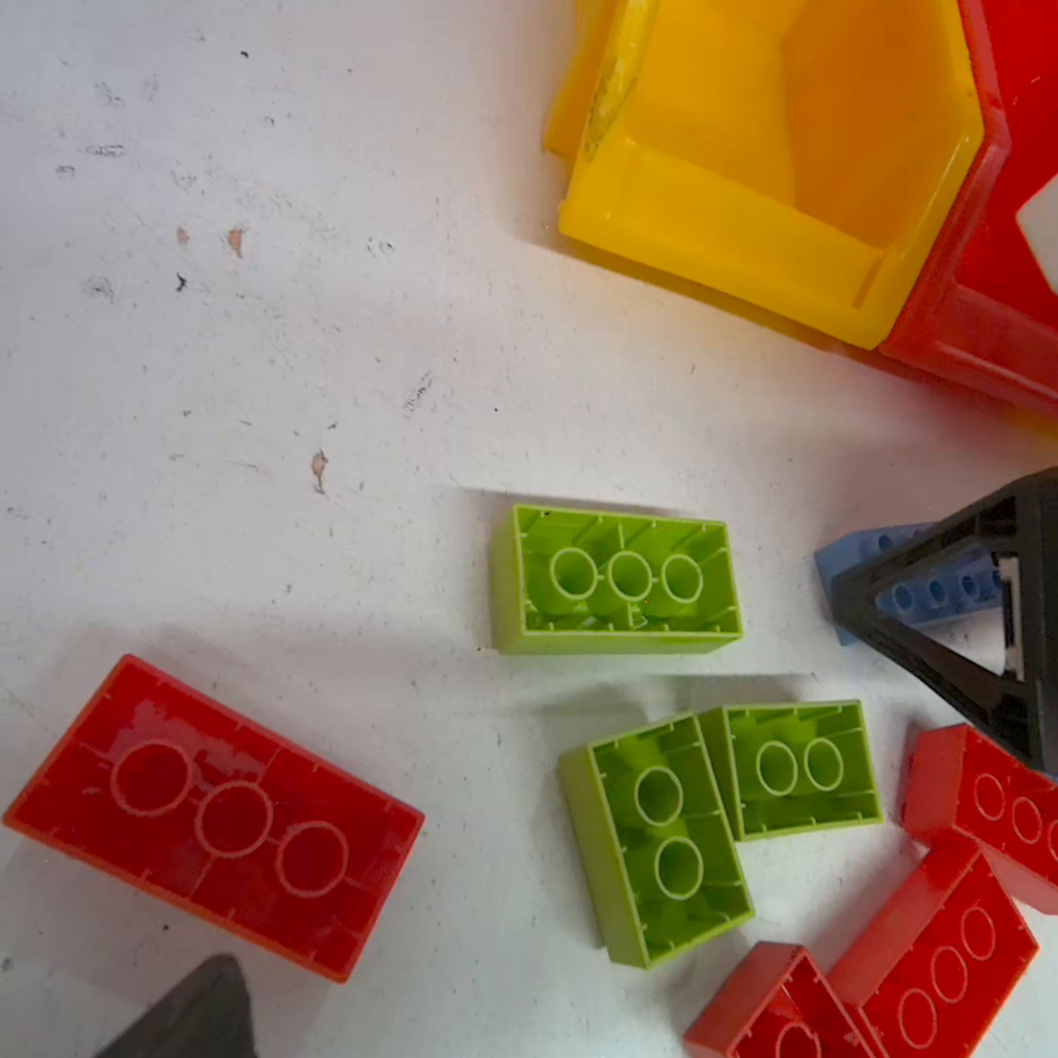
What would you say the width of the green brick seen at (x=661, y=862) is?
[A] 3.6 cm [B] 2.0 cm
Answer: [A] 3.6 cm
What's the depth of the green brick seen at (x=661, y=862) in this frame?
[A] 18.5 cm [B] 12.3 cm [C] 8.2 cm [D] 27.7 cm
Answer: [A] 18.5 cm
What is the real-world size of the red lego seen at (x=186, y=801) at its longest?
[A] 49.8 cm [B] 6.4 cm [C] 25.1 cm [D] 12.6 cm
Answer: [B] 6.4 cm
